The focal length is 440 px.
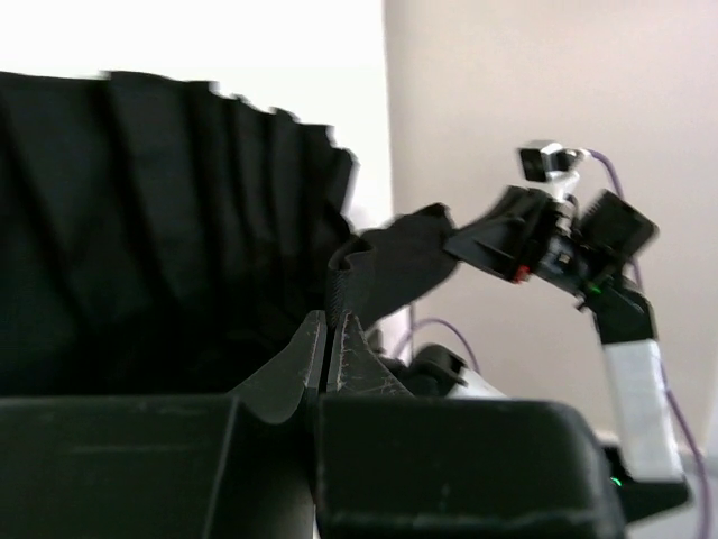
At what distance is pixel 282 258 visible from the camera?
40.5 cm

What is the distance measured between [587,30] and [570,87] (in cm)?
8.4

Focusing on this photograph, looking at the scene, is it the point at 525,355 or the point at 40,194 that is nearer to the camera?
the point at 40,194

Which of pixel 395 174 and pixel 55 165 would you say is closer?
pixel 55 165

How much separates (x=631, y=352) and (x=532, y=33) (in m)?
0.540

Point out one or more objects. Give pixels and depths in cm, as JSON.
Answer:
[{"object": "fabric", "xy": [146, 226], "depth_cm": 26.7}]

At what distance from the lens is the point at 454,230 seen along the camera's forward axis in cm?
45.3

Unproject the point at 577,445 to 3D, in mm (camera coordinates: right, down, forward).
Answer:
(16, 12, 32)

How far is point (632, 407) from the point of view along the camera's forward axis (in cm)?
50.3

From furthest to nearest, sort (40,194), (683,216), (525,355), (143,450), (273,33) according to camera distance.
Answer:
(525,355)
(683,216)
(273,33)
(40,194)
(143,450)

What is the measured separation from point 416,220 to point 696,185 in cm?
56.8

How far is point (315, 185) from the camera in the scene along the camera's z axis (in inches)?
17.83

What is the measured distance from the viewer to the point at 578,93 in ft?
2.374

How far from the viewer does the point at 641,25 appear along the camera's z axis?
2.194 feet

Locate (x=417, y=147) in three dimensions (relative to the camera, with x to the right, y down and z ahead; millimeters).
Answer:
(130, -242, 846)

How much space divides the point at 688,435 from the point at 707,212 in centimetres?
37.0

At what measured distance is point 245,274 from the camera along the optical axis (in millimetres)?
358

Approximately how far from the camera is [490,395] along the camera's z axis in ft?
2.021
